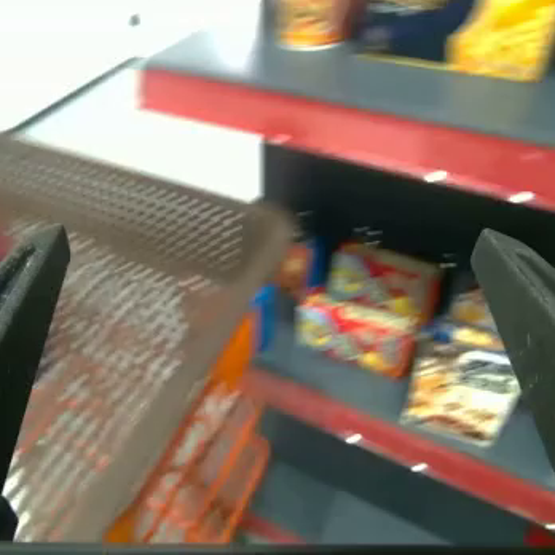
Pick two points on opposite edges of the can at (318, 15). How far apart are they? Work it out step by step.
Real size ≈ 7.5 cm
Edges: (276, 15), (351, 15)
Apparent size = 351 − 276 = 75 px
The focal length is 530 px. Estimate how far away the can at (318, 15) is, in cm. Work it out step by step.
Depth = focal length × real size ÷ apparent size = 530 × 7.5 ÷ 75 = 53.0 cm
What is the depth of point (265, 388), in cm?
77.2
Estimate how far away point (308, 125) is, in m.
0.459
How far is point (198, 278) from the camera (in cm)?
47.2
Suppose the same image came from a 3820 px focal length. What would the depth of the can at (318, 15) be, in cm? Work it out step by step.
Depth = focal length × real size ÷ apparent size = 3820 × 7.5 ÷ 75 = 382.0 cm
